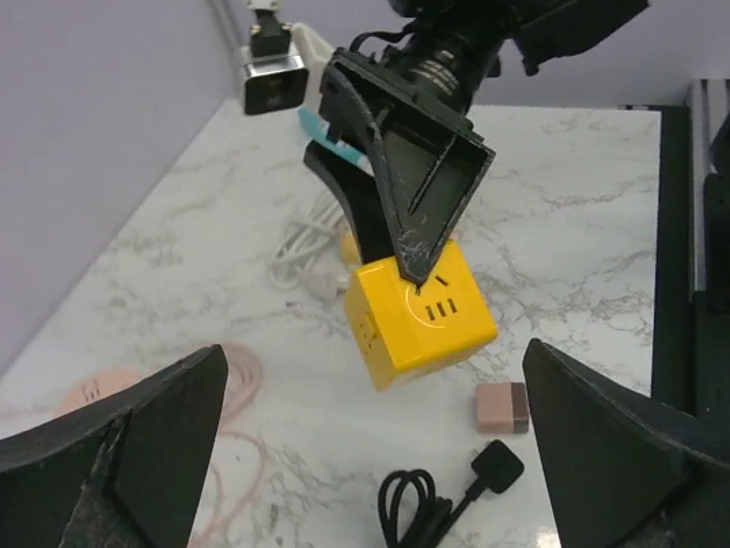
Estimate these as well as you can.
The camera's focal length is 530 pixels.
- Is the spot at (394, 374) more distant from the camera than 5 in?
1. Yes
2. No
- 1.
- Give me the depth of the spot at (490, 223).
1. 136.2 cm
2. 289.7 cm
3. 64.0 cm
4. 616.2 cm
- 3.
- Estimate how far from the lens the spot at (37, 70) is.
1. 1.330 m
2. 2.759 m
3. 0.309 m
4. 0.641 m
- 4.
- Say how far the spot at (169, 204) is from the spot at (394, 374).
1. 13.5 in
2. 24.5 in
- 2.
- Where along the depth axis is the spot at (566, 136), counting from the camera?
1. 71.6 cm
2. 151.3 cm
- 1.
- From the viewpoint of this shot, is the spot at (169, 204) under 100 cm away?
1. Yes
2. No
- 1.
